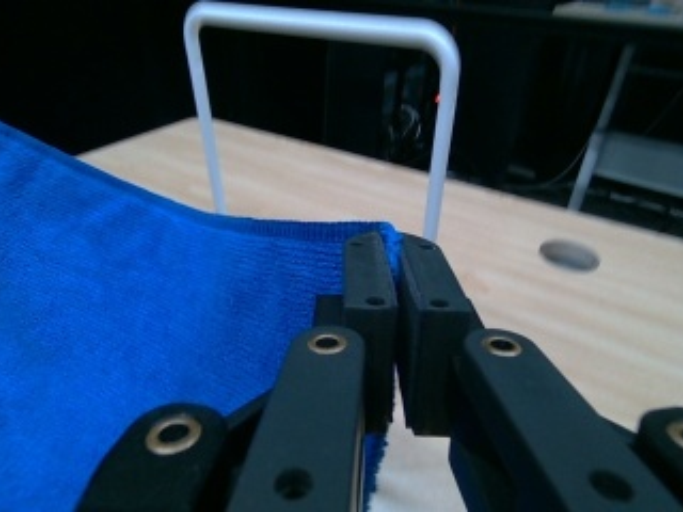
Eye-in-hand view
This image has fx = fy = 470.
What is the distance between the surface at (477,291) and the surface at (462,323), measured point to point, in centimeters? About 29 centimeters
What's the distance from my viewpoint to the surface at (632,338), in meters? About 0.31 meters
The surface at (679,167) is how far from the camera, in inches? About 54 inches
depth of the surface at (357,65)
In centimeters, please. About 152 centimeters
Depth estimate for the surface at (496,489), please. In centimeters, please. About 6 centimeters
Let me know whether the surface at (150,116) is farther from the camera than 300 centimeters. No
